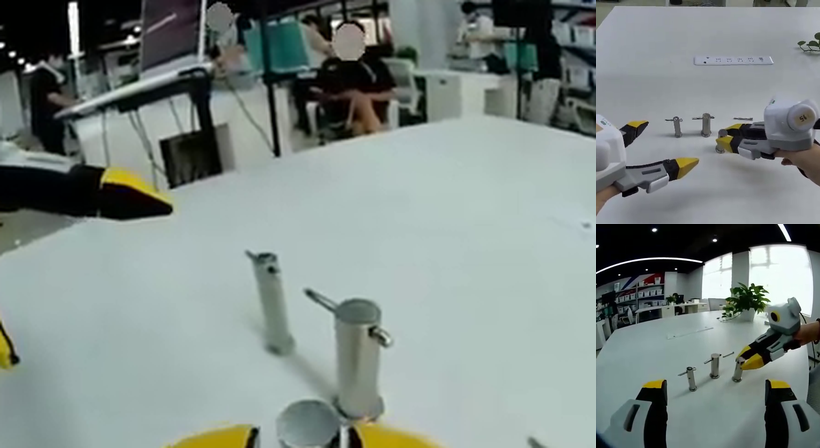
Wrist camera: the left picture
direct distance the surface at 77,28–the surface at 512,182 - 5.29 meters
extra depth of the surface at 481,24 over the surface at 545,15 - 1.15 meters
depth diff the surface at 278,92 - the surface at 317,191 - 1.62 meters
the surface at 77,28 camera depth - 3.96 meters
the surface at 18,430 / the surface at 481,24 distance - 5.13 meters
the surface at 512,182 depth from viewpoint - 0.46 meters
